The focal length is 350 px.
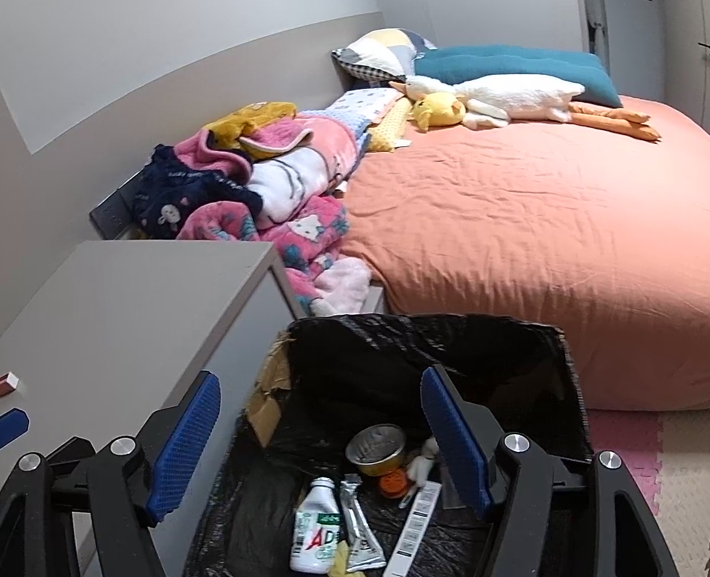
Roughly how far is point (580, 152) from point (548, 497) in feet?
3.92

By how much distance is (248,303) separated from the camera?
341 mm

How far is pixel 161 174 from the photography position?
594mm

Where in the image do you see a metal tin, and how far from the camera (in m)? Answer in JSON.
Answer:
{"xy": [376, 447], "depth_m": 0.439}

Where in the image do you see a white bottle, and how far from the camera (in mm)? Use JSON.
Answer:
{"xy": [316, 527], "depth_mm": 379}

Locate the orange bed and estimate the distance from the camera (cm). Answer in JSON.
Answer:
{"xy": [549, 244], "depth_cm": 68.4}

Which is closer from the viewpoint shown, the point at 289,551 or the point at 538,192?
the point at 289,551

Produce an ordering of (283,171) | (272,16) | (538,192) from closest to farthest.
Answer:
(283,171), (538,192), (272,16)

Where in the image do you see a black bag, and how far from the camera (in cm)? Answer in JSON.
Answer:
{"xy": [434, 329], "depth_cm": 36.8}

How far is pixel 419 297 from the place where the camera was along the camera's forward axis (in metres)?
0.73

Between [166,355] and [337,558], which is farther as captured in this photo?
[337,558]

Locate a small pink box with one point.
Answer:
(3, 384)

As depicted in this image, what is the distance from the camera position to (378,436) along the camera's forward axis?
451mm

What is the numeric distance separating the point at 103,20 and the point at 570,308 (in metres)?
1.18

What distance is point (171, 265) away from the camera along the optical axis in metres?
0.38

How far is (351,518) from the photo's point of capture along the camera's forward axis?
38.8cm

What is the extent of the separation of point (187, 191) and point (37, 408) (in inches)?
17.82

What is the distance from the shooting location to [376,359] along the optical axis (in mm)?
396

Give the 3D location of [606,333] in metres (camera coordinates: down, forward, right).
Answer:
(0.096, 0.600, 0.537)

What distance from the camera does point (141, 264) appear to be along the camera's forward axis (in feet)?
1.34

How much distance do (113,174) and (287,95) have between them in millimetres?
781

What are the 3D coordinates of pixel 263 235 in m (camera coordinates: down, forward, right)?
(-0.105, 0.673, -0.181)

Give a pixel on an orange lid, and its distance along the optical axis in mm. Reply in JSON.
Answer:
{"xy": [394, 484], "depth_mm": 403}
